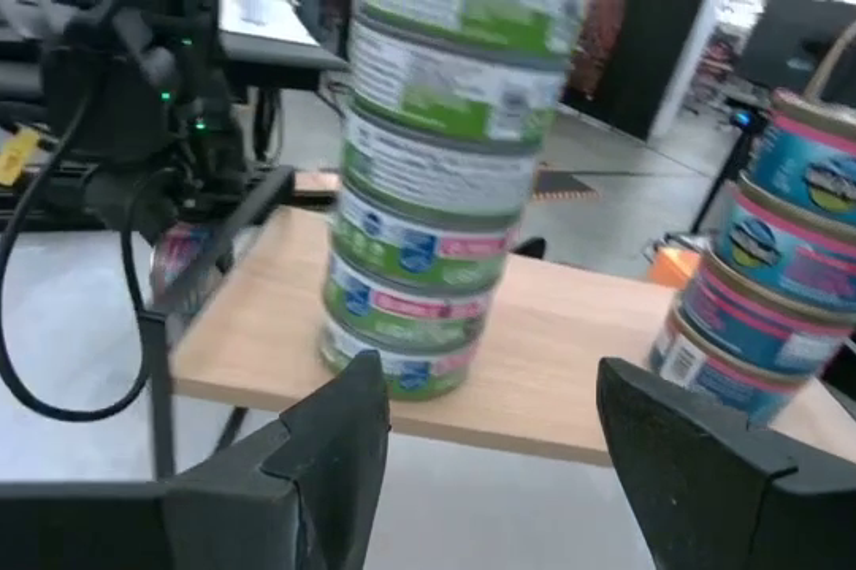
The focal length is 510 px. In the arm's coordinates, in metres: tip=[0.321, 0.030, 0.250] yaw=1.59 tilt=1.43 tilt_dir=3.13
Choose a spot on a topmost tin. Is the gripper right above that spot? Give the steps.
Topmost tin: at (519, 26)
Going straight down, the gripper lands: below the image
Offset right in the image: about -0.003 m
Offset up in the image: about 0.088 m
Image right, in the arm's axes = (cos(yaw), sin(yaw)) = (cos(1.59), sin(1.59)) = (-0.019, 1.000)
Image up, in the arm's axes = (-sin(yaw), cos(yaw)) = (-1.000, -0.019)
Move = offset right * image right + offset up * image up = -0.003 * (-0.019, 1.000) + 0.088 * (-1.000, -0.019) = (-0.088, -0.005) m
New position = tip + move = (0.321, 0.030) + (-0.088, -0.005) = (0.233, 0.025) m
Length of the move = sqrt((-0.088)^2 + (-0.005)^2) = 0.088 m
Lined up (within 0.02 m)? 0.088 >= 0.02, so no
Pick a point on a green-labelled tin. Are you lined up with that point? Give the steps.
Green-labelled tin: at (409, 319)
Going straight down, the gripper lands: below the image
Offset right in the image: about -0.019 m
Offset up in the image: about 0.093 m
Image right, in the arm's axes = (cos(yaw), sin(yaw)) = (cos(1.59), sin(1.59)) = (-0.019, 1.000)
Image up, in the arm's axes = (-sin(yaw), cos(yaw)) = (-1.000, -0.019)
Move = offset right * image right + offset up * image up = -0.019 * (-0.019, 1.000) + 0.093 * (-1.000, -0.019) = (-0.093, -0.021) m
New position = tip + move = (0.321, 0.030) + (-0.093, -0.021) = (0.228, 0.009) m
Length of the move = sqrt((-0.093)^2 + (-0.021)^2) = 0.095 m
Lined up (within 0.02 m)? 0.095 >= 0.02, so no
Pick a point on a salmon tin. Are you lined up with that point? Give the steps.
Salmon tin: at (829, 263)
Going straight down, the gripper lands: below the image
Offset right in the image: about 0.163 m
Offset up in the image: about 0.120 m
Image right, in the arm's axes = (cos(yaw), sin(yaw)) = (cos(1.59), sin(1.59)) = (-0.019, 1.000)
Image up, in the arm's axes = (-sin(yaw), cos(yaw)) = (-1.000, -0.019)
Move = offset right * image right + offset up * image up = 0.163 * (-0.019, 1.000) + 0.120 * (-1.000, -0.019) = (-0.123, 0.161) m
New position = tip + move = (0.321, 0.030) + (-0.123, 0.161) = (0.198, 0.191) m
Length of the move = sqrt((-0.123)^2 + 0.161^2) = 0.203 m
Lined up (within 0.02 m)? 0.203 >= 0.02, so no
